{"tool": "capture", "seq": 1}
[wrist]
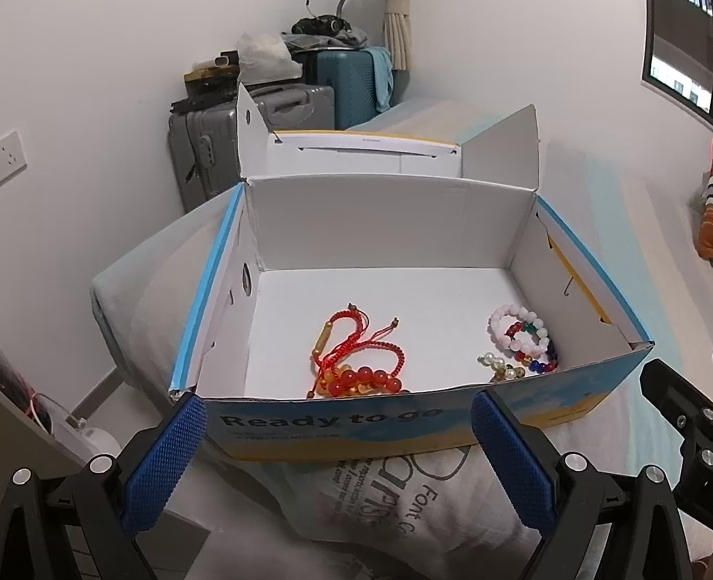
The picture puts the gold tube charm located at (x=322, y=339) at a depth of 31.2 centimetres.
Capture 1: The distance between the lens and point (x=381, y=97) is 110.2 centimetres.
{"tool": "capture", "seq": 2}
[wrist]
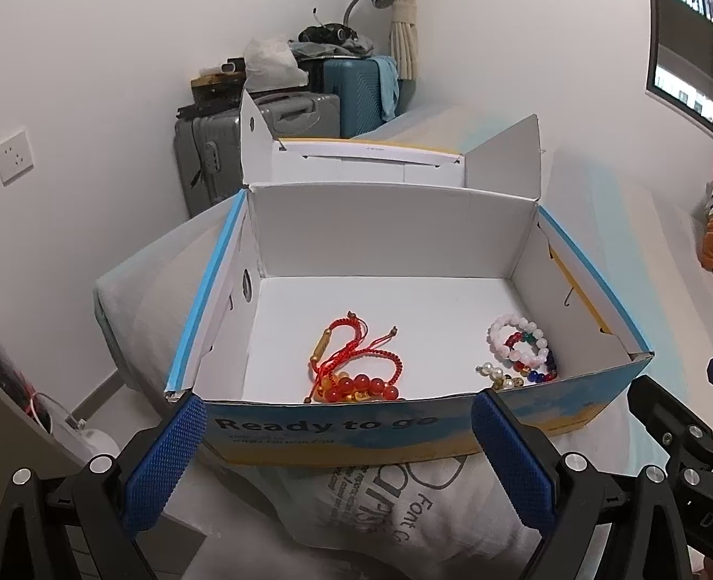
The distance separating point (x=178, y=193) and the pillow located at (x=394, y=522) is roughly 94.4 centimetres.
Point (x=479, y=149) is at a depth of 50.2 centimetres.
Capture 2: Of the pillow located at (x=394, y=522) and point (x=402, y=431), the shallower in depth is point (x=402, y=431).
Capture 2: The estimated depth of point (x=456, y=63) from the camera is 108.0 centimetres.
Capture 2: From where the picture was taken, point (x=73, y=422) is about 56.6 centimetres away.
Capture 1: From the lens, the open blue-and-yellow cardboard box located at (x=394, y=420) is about 17.8 centimetres away.
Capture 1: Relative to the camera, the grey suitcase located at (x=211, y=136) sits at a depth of 64.6 centimetres.
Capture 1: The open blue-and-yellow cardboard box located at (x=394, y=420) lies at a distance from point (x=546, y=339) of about 23.0 centimetres.
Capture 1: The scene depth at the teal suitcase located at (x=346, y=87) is 92.1 centimetres.
